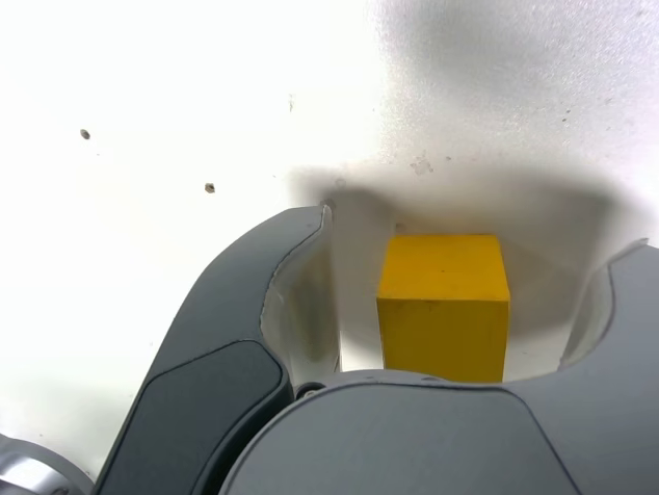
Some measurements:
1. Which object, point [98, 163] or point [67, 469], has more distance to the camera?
point [67, 469]
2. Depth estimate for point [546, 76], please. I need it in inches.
around 4.7 inches
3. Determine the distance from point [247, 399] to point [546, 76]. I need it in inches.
around 4.8 inches
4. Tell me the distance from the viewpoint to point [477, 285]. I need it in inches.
around 4.8 inches
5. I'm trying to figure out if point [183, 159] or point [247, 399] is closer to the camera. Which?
point [247, 399]
